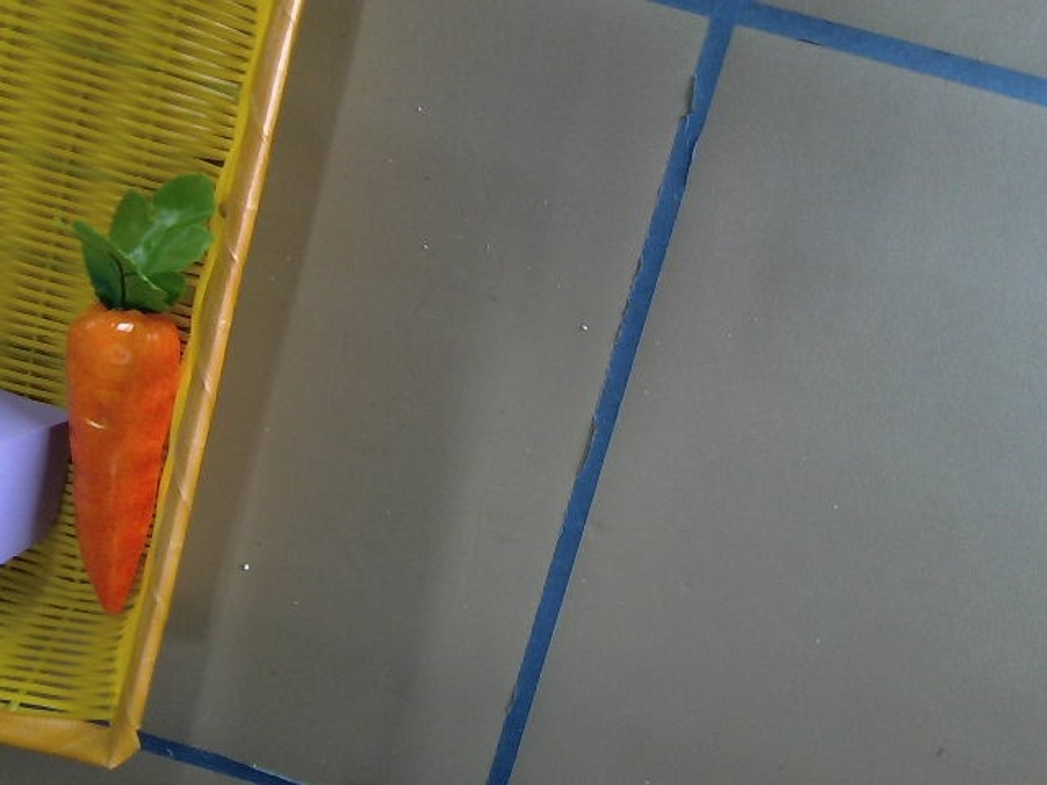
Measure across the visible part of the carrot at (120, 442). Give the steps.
Real span ≈ 18.3 cm
Endpoints: (104, 606), (145, 196)
Span in the image = sqrt((145 - 104)^2 + (606 - 196)^2) = 412 px
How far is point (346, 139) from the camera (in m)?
0.322
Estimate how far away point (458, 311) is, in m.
0.332
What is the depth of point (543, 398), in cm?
33.6
